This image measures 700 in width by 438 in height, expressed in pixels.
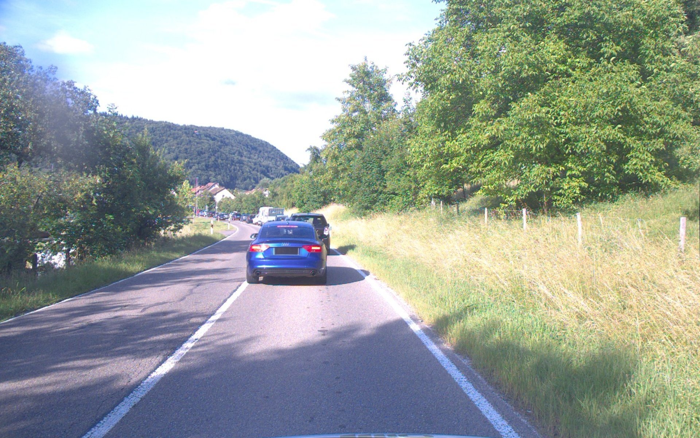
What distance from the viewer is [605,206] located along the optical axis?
760 inches

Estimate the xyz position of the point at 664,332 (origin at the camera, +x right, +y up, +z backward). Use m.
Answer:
(3.24, -1.17, -6.18)

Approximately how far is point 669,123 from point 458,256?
369 inches

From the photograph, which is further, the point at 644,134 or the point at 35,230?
the point at 644,134

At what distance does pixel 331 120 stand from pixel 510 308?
44892mm

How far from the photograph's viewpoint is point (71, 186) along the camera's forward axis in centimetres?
1533

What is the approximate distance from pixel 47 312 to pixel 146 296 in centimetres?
211

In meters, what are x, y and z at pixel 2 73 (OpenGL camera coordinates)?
(-12.01, 4.61, -20.04)

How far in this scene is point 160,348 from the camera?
268 inches

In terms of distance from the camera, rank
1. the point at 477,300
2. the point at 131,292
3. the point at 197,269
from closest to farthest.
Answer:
the point at 477,300, the point at 131,292, the point at 197,269

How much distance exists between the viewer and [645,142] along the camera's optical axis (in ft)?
62.4

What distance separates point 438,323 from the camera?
8.48 meters

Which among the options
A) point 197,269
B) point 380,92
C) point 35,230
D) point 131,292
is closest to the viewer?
point 131,292

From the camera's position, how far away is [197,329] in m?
8.10

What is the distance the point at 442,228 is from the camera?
77.4ft

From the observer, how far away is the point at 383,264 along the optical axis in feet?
56.6

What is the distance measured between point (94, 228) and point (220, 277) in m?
7.38

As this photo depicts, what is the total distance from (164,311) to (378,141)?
39035 millimetres

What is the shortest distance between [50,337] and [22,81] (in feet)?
48.7

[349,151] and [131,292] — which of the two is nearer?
[131,292]

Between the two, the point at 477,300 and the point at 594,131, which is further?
the point at 594,131

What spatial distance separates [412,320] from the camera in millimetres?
8924

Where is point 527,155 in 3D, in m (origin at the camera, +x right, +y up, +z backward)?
(5.54, 1.83, -18.99)
